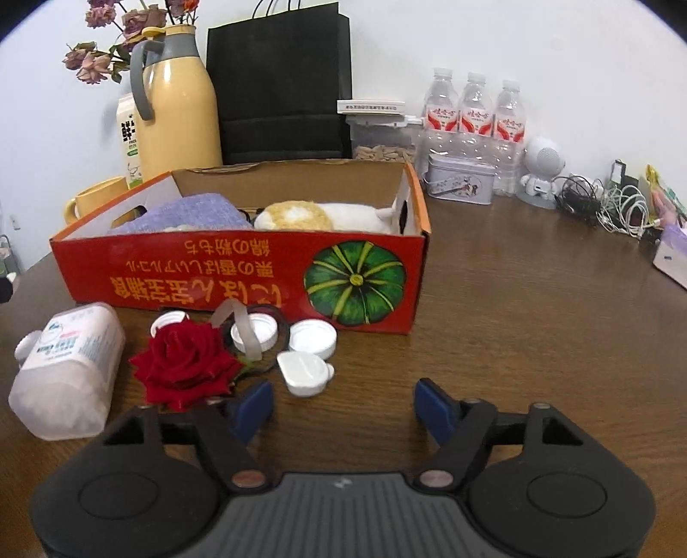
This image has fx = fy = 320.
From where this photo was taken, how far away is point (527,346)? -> 19.5 cm
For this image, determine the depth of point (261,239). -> 17.3 cm
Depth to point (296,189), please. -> 37.8 cm
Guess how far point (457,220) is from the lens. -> 38.8 cm
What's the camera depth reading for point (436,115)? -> 45.5 cm
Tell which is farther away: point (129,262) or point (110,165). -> point (110,165)
